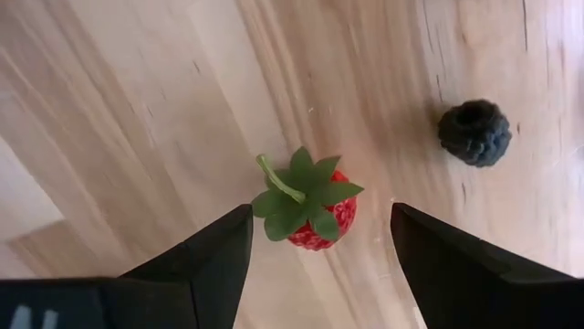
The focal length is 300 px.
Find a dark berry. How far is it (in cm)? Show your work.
Position in the image: (472, 132)
Opposite edges: (446, 111), (505, 150)
Apparent size = √((505 − 446)² + (150 − 111)²) = 71 px
Physical size ≈ 2.4 cm
Depth = focal length × physical size / apparent size = 300 × 2.4 / 71 = 10.1 cm
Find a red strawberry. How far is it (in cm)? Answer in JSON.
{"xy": [314, 215], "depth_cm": 11.4}
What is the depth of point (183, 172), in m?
0.124
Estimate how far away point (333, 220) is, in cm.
11.4
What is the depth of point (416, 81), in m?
0.115
